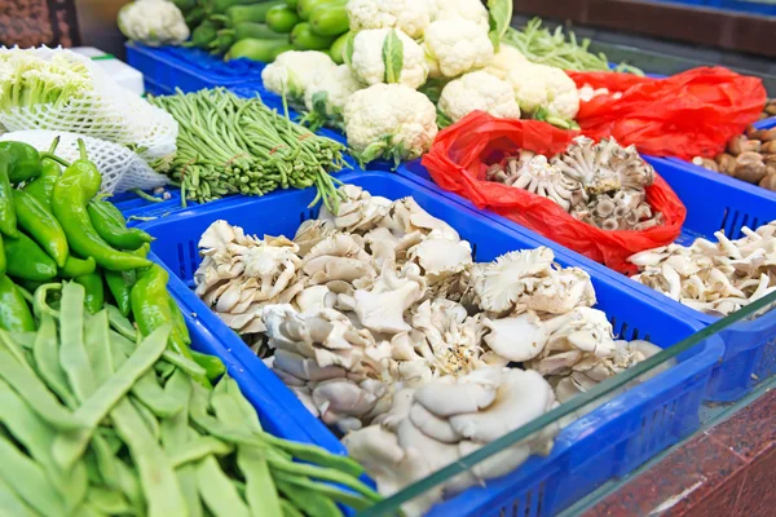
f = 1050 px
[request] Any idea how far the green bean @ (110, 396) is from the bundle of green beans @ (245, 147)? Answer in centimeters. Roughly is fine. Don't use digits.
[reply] Sixty-seven centimetres
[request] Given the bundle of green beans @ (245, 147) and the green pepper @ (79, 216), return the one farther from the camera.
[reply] The bundle of green beans
